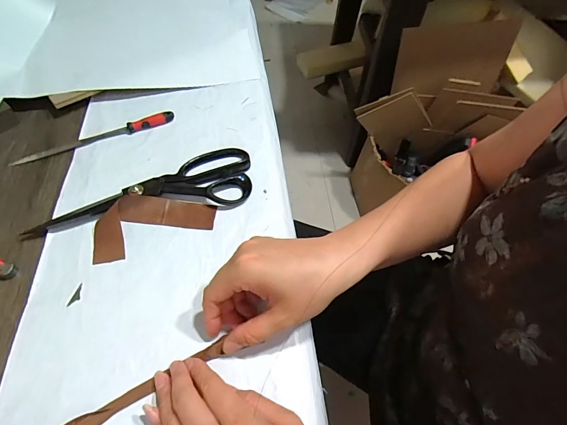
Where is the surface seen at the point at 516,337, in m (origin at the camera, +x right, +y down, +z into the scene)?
(0.147, 0.078, 0.226)

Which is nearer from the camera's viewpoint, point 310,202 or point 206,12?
point 206,12

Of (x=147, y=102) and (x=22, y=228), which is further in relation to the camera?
(x=147, y=102)

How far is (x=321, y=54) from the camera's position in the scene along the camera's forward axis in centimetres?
146.2

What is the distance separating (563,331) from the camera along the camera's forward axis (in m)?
0.205

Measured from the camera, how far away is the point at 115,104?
477 millimetres

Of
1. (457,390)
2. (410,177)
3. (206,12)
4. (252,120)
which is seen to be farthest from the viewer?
(410,177)

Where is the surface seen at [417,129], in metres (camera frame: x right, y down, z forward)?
(0.403, -0.251, 1.058)

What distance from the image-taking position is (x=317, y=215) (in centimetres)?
129.3

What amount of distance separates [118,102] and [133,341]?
327 mm

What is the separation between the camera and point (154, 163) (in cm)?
42.3

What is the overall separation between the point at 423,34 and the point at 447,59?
113mm

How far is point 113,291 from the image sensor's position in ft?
1.103

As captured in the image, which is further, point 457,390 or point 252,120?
point 252,120

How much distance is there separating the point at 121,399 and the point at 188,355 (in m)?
0.059

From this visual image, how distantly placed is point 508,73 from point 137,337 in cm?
118.7

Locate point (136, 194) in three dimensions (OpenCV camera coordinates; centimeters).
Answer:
(-16.2, -2.1, 38.5)

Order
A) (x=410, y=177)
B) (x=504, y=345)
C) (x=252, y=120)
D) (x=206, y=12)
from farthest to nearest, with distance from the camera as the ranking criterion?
1. (x=410, y=177)
2. (x=206, y=12)
3. (x=252, y=120)
4. (x=504, y=345)

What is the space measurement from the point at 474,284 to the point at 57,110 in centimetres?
51.9

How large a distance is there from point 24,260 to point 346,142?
126.3cm

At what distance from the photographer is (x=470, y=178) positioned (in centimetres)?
36.3

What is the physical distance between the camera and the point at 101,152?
431 millimetres

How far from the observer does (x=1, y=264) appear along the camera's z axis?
13.17 inches
